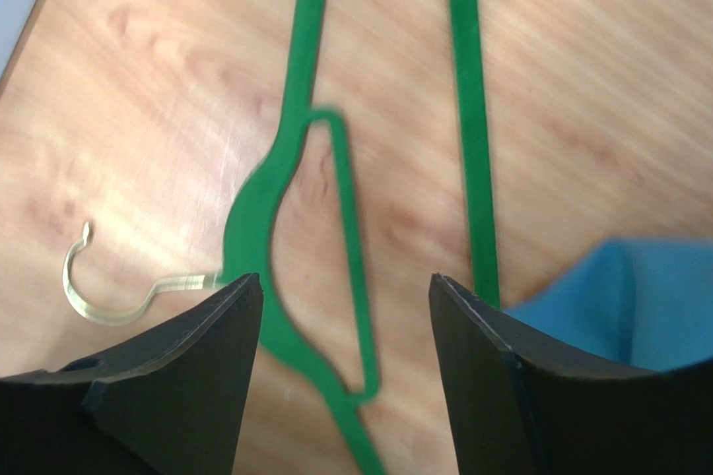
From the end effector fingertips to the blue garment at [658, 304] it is 17cm.
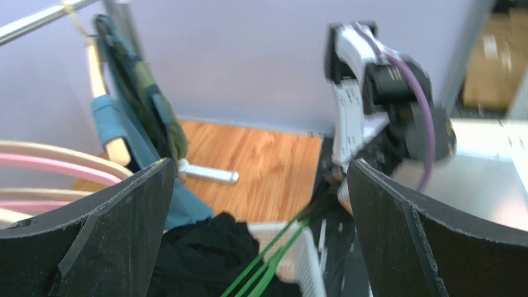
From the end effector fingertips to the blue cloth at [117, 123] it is 38cm.
